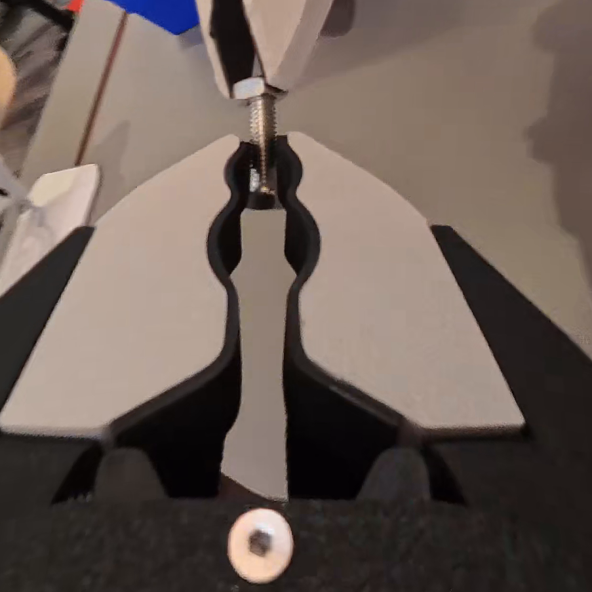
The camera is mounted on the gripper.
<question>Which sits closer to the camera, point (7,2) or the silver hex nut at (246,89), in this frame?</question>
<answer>The silver hex nut at (246,89).</answer>
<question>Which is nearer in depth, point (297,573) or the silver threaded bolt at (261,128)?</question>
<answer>Point (297,573).</answer>
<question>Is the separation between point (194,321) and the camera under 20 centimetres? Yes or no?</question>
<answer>Yes.</answer>
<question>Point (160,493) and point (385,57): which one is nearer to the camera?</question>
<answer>Point (160,493).</answer>
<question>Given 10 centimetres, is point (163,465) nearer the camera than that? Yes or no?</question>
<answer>Yes.</answer>
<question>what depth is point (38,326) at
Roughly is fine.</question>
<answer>8 centimetres.</answer>
